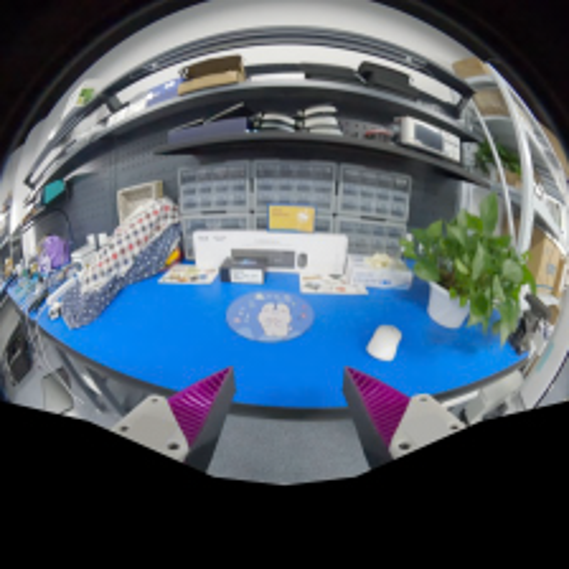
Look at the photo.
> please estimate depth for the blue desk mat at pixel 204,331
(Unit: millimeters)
479 millimeters
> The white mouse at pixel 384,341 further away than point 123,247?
No
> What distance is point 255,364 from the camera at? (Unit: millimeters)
401 millimeters
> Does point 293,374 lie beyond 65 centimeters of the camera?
No
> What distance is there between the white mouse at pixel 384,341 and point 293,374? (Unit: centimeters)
19.9 centimeters
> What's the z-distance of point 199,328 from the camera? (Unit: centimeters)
48.7 centimeters
